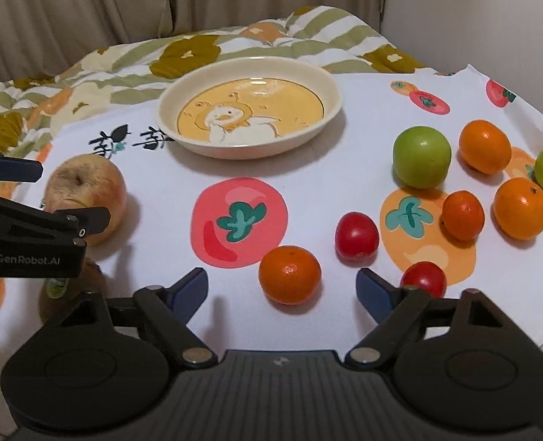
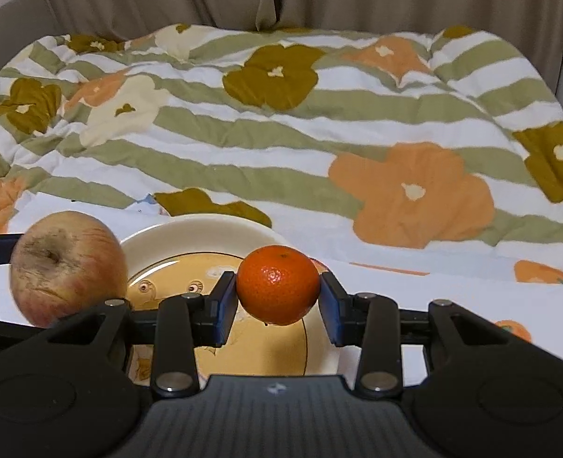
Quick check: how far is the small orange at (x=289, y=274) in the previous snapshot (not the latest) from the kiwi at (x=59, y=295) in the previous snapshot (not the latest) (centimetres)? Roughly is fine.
15 centimetres
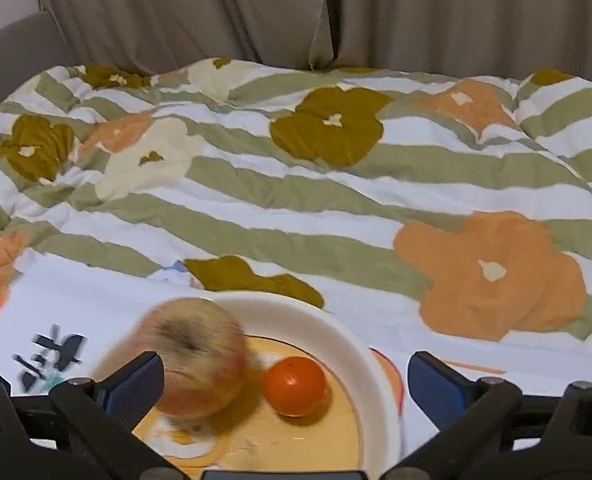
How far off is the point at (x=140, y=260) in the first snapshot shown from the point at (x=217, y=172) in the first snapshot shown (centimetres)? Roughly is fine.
10 centimetres
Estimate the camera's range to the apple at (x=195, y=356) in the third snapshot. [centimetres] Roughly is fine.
21 centimetres
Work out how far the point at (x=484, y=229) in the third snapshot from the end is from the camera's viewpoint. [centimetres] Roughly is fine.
19 centimetres
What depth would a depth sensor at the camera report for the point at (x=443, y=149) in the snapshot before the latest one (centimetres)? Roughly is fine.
58 centimetres
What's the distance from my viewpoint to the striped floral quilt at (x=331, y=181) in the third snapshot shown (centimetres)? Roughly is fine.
72 centimetres
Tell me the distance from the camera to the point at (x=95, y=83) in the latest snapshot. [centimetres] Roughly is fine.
120 centimetres
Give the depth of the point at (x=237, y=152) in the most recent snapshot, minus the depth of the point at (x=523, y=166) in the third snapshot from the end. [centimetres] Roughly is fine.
58 centimetres
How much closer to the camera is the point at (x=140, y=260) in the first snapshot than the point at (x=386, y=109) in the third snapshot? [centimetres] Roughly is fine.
59 centimetres
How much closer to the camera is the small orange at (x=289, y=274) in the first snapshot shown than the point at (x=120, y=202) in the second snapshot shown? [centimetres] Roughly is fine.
45 centimetres
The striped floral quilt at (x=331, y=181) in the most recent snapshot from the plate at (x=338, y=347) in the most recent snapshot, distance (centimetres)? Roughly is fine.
50 centimetres
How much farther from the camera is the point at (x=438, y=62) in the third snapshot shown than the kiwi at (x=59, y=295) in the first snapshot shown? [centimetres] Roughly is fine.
93 centimetres
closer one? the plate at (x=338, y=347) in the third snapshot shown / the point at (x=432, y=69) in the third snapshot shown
The plate at (x=338, y=347) in the third snapshot shown
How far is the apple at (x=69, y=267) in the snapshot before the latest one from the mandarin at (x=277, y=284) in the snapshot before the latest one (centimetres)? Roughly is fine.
10 centimetres
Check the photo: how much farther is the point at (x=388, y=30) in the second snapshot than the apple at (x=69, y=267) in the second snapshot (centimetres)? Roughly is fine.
86 centimetres
